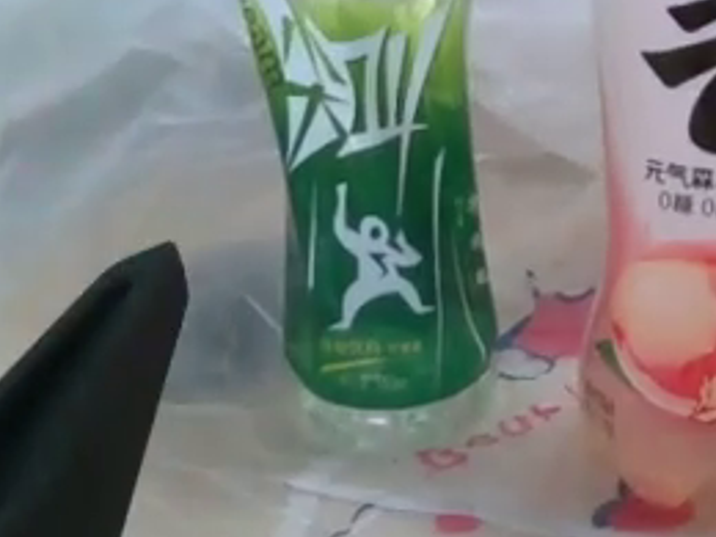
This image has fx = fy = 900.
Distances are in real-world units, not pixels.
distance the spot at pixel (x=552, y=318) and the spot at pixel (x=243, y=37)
I get 149 mm.
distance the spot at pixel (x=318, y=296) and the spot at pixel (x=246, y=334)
I get 61 mm.
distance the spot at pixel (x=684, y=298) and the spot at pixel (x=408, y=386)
I get 94 mm.
